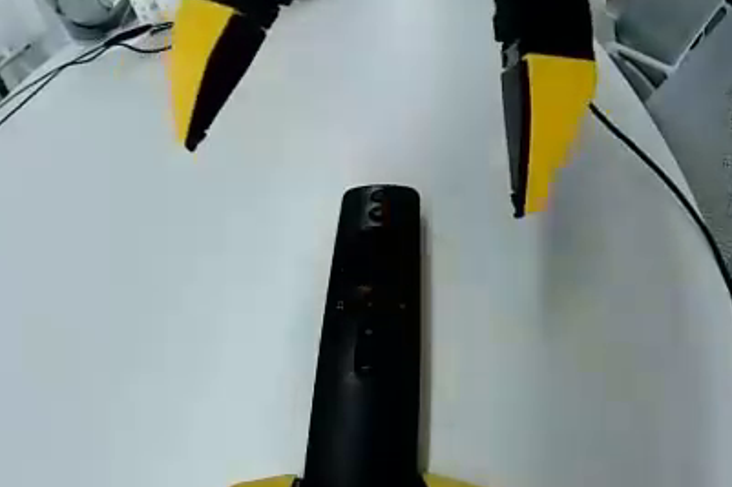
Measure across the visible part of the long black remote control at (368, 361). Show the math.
Actual size ≈ 3.8 cm
Opposite edges: (319, 355), (420, 369)
Size in the image = sqrt((420 - 319)^2 + (369 - 355)^2) = 102 px
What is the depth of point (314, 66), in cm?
29.6
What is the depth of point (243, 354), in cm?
15.7
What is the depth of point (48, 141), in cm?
30.0
